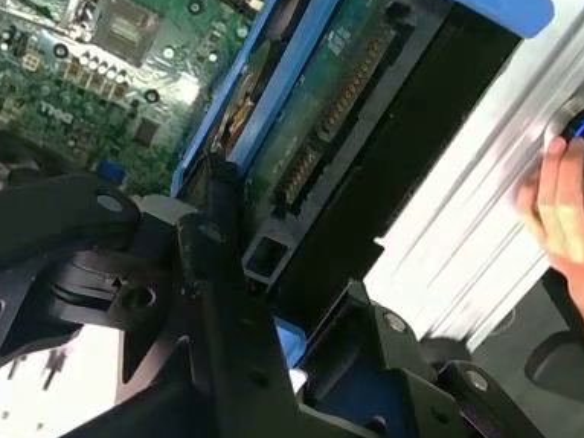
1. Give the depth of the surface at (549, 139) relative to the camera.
Around 53.6 cm
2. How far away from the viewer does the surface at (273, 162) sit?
Around 13.5 cm
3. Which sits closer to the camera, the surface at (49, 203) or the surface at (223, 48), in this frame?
The surface at (49, 203)
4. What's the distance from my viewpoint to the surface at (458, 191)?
Around 56.5 cm
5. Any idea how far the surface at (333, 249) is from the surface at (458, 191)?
Around 46.2 cm
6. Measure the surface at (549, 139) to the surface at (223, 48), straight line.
Around 28.5 cm
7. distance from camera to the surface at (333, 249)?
Around 12.5 cm
